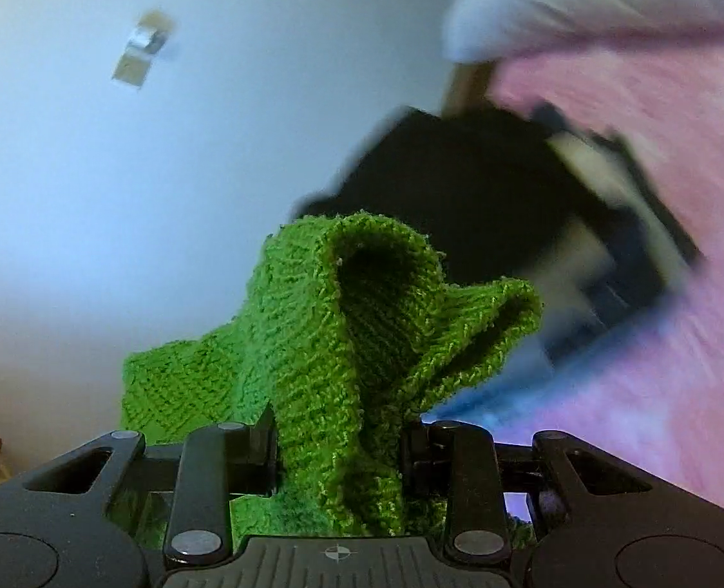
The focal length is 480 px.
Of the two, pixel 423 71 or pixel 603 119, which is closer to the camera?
pixel 603 119

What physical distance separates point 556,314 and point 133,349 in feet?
3.971

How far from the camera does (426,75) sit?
146.5 cm

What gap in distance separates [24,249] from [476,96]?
1.472 metres

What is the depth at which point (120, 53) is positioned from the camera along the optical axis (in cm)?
102.5

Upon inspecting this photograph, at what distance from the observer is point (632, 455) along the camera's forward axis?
381 millimetres

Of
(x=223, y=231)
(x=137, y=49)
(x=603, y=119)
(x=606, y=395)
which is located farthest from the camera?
(x=223, y=231)

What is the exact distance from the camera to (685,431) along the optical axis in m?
0.349

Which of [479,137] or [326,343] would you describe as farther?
[479,137]

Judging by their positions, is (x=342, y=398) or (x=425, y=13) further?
(x=425, y=13)

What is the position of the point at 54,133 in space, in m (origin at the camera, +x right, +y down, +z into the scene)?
(-0.785, -0.412, 0.997)

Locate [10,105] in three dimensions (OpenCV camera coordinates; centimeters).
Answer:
(-89.3, -48.2, 91.2)

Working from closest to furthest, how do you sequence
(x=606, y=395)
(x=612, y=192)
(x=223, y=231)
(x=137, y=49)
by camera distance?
(x=612, y=192)
(x=606, y=395)
(x=137, y=49)
(x=223, y=231)

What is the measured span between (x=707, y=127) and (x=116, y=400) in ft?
4.785

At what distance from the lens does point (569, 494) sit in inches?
2.62

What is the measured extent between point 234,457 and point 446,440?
43mm

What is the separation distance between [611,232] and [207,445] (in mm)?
301

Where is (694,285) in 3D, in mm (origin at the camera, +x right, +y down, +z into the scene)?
(318, -7, 379)

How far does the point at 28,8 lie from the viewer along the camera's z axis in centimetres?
85.3

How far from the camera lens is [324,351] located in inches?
3.90

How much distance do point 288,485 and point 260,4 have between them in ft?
4.576

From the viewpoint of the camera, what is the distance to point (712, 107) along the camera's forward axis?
382 mm

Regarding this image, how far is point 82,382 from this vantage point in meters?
1.180
